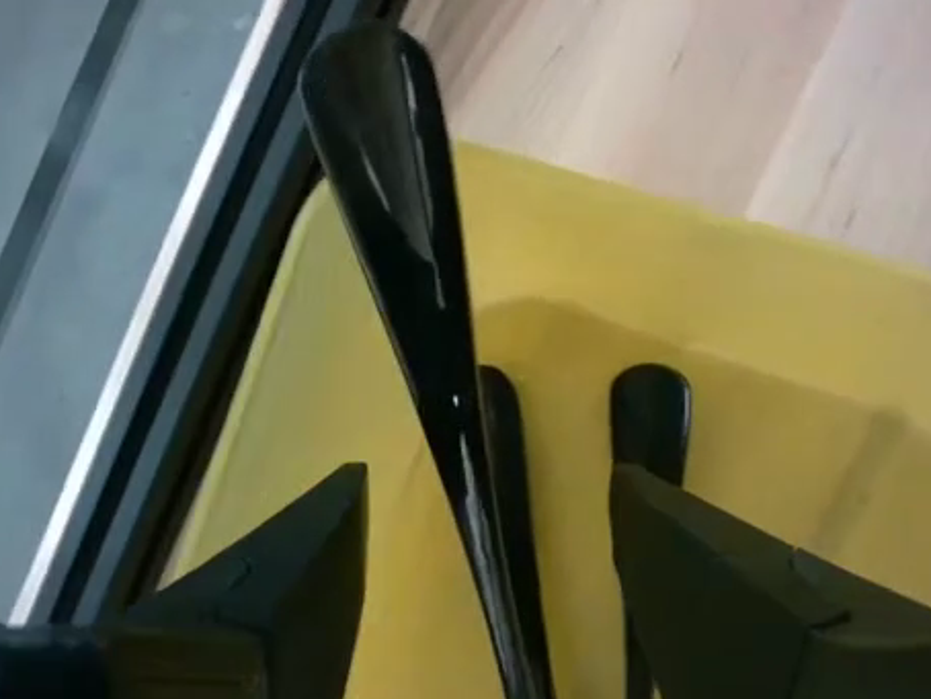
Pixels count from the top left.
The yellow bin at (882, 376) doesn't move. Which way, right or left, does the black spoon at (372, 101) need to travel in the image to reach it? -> Right.
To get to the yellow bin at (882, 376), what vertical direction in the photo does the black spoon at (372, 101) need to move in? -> Down.
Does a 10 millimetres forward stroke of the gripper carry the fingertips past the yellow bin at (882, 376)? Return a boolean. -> False
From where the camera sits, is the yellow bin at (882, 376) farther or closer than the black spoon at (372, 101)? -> Farther.
